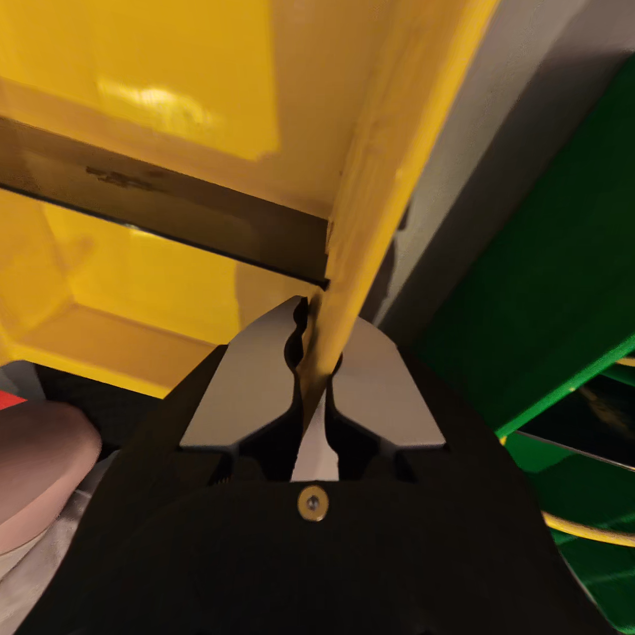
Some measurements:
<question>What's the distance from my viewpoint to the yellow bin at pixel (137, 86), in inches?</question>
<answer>Estimated at 5.1 in.</answer>
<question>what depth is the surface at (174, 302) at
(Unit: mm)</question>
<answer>The surface at (174, 302) sits about 199 mm away.</answer>
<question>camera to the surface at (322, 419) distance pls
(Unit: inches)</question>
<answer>Maybe 10.6 in.</answer>
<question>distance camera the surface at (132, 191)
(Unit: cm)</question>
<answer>Estimated at 11.2 cm.</answer>
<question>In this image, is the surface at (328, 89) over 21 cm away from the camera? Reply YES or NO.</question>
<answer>NO</answer>
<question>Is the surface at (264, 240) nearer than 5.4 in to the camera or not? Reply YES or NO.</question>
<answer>YES</answer>
